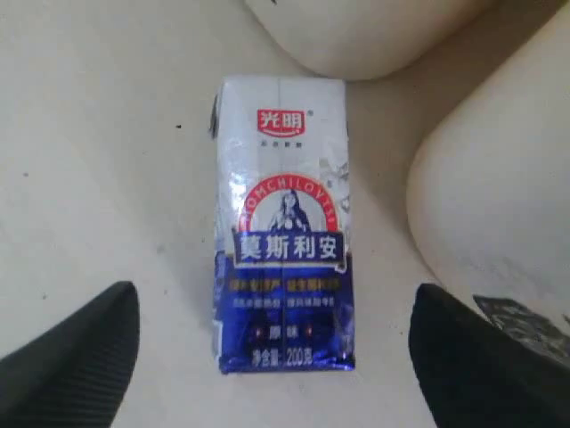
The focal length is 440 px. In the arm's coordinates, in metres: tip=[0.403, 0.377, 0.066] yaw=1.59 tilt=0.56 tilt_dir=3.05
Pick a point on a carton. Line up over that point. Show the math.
Carton: at (283, 232)
Going straight down, the gripper lands at: (275, 308)
Error right in the picture ≈ 0.001 m
Error up in the picture ≈ 0.025 m
Picture right, in the arm's axes = (cos(yaw), sin(yaw)) = (cos(1.59), sin(1.59)) = (-0.019, 1.000)
Picture up, in the arm's axes = (-sin(yaw), cos(yaw)) = (-1.000, -0.019)
Move = error right × picture right + error up × picture up = 0.001 × (-0.019, 1.000) + 0.025 × (-1.000, -0.019) = (-0.025, 0.001) m
New position = tip + move = (0.403, 0.377) + (-0.025, 0.001) = (0.378, 0.378) m
Distance to move = √((-0.025)² + 0.001²) = 0.025 m
Already lined up (within 0.02 m)? 0.025 ≥ 0.02, so no
